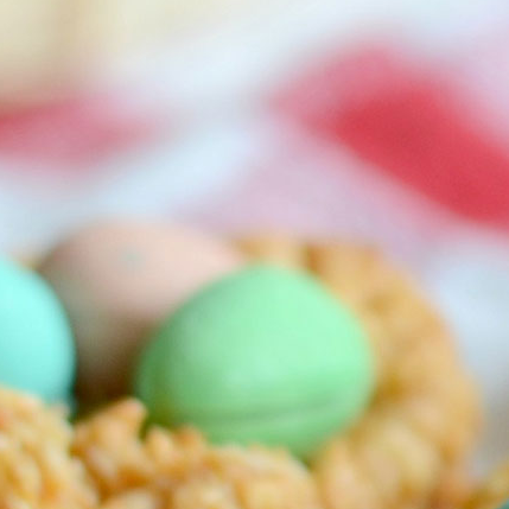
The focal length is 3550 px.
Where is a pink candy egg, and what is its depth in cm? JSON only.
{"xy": [128, 290], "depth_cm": 31.3}
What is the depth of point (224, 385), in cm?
30.2
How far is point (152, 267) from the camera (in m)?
0.315
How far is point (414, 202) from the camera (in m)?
0.413
